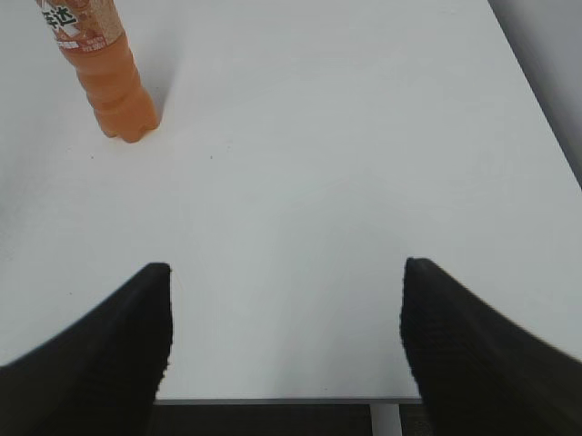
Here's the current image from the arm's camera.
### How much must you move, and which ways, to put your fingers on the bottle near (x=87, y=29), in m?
0.166 metres left; 0.048 metres up; 0.317 metres forward

